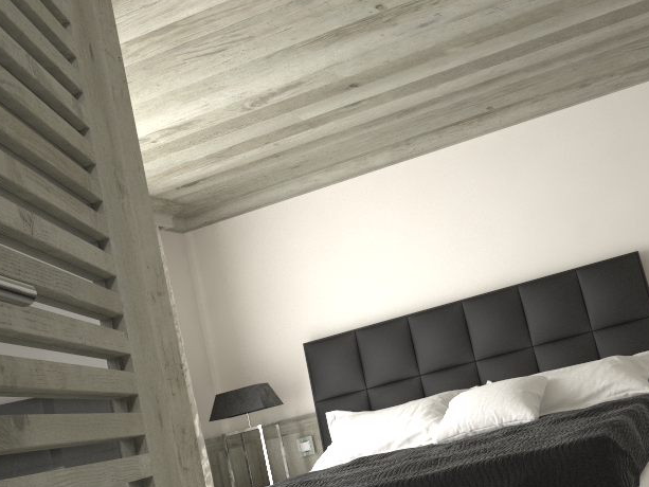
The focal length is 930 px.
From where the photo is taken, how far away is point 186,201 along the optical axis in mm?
6716

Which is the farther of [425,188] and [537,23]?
[425,188]

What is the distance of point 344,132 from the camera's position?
19.4 feet

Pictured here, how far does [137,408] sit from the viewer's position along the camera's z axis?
5.03 feet

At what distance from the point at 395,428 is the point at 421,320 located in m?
0.87

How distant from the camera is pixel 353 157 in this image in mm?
6511

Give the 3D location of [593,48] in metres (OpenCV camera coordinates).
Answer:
(1.59, -1.16, 5.32)

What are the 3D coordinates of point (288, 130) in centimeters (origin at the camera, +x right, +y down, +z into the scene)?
(-21, -68, 564)

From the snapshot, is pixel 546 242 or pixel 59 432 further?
pixel 546 242

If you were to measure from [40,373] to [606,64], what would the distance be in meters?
5.15

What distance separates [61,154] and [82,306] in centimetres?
23

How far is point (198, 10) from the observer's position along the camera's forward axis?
386cm

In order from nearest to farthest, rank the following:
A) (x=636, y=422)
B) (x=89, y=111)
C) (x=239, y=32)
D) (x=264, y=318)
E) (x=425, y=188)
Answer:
(x=89, y=111) < (x=636, y=422) < (x=239, y=32) < (x=425, y=188) < (x=264, y=318)

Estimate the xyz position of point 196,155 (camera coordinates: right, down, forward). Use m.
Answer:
(-0.77, -0.54, 5.72)

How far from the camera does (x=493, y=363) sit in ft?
19.7

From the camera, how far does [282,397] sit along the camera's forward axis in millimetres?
6758

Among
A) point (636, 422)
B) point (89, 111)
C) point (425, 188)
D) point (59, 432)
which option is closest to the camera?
point (59, 432)

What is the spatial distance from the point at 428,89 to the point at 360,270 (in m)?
1.65

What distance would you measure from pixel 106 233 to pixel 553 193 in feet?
16.1

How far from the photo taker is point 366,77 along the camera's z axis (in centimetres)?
503

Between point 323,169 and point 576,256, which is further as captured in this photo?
point 323,169

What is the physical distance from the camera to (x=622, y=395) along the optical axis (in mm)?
5080

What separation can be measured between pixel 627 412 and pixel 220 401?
10.8ft
